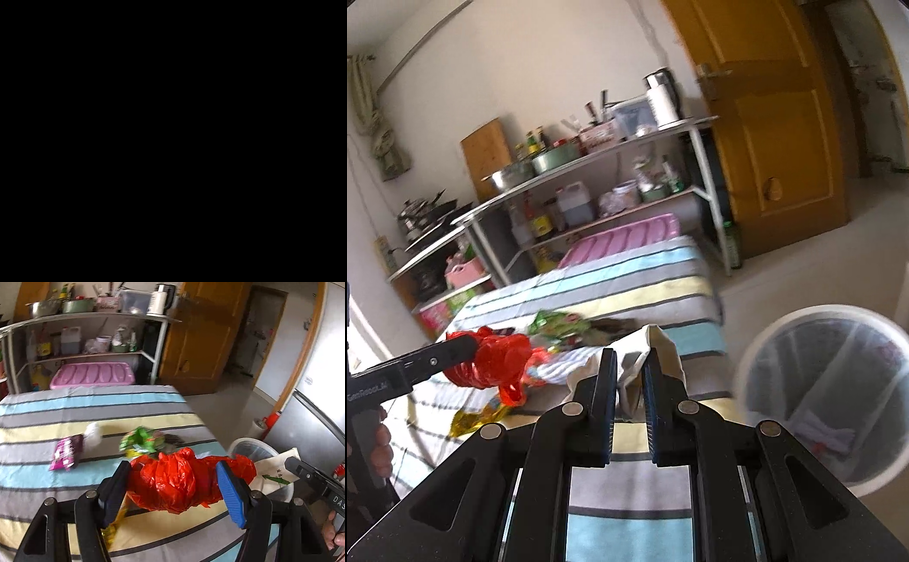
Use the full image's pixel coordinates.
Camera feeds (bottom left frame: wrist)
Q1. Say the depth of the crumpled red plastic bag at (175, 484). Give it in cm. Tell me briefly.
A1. The camera is 9.9 centimetres from the crumpled red plastic bag at (175, 484).

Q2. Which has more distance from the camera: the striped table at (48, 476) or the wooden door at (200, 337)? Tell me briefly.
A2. Farther: the wooden door

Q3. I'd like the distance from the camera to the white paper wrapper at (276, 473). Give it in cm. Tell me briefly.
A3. Around 16.5 centimetres.

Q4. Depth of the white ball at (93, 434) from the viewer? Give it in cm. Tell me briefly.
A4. I'd say 23.9 centimetres.

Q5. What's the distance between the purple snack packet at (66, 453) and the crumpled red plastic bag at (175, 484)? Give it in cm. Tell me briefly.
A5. Close to 18.0 centimetres.

